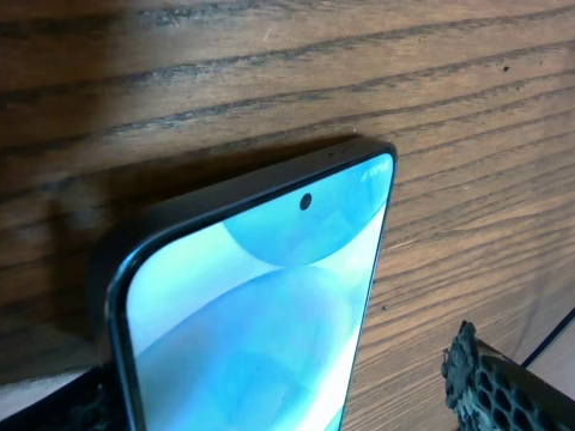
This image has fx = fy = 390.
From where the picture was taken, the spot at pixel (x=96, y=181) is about 7.4 cm away.
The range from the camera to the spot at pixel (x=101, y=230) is 7.8 cm.
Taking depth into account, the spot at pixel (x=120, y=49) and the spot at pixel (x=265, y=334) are 6.2 cm apart.
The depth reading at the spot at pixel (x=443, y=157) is 11.7 cm.
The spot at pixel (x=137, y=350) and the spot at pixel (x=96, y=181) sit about 3.1 cm from each other.
